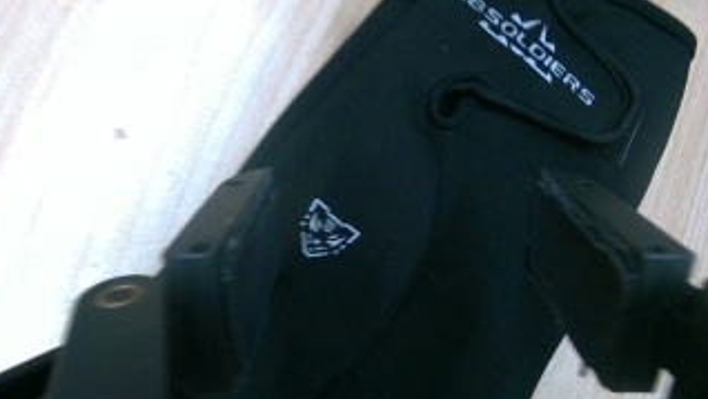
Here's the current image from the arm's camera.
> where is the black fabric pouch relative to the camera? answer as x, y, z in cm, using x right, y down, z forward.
(3.8, -3.8, 13.3)
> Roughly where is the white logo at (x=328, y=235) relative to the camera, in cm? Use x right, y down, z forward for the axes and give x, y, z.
(-0.9, 0.5, 10.8)
